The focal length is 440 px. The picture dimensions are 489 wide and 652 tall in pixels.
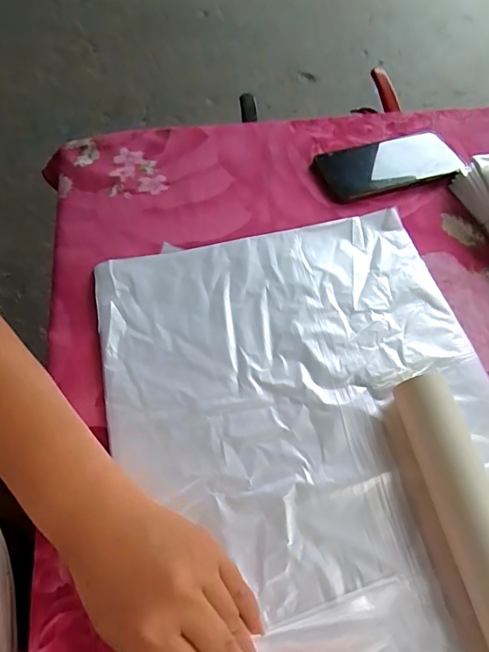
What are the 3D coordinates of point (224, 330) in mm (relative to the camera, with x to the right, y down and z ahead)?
(-18, 4, 383)

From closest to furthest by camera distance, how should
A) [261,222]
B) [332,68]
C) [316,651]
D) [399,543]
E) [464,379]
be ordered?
[316,651] < [399,543] < [464,379] < [261,222] < [332,68]

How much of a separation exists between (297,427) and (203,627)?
0.15 meters

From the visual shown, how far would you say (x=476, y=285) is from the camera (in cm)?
41.7

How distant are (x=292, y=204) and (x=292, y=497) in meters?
0.30

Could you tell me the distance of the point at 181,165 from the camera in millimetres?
491

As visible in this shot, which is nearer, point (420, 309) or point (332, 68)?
point (420, 309)

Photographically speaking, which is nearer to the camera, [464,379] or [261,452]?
[261,452]

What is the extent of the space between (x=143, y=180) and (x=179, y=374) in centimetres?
23.9

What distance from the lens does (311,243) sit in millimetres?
431

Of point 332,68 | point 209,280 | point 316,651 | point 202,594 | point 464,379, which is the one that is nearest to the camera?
point 202,594

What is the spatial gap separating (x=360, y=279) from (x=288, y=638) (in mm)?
285

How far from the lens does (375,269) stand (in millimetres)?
417

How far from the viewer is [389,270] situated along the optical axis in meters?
0.42

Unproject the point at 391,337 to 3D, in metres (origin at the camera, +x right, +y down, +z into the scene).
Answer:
(0.127, 0.010, 0.380)

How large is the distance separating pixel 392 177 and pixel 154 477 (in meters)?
0.39

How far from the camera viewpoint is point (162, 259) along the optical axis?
0.42m

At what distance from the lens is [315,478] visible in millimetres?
319

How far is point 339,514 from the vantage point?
0.31m

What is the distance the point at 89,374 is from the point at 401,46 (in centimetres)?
181.9

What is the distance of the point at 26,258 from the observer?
116.2 cm

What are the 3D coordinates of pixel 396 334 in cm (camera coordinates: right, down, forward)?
(13.2, 0.7, 38.2)

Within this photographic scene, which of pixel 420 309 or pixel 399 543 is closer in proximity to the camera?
pixel 399 543
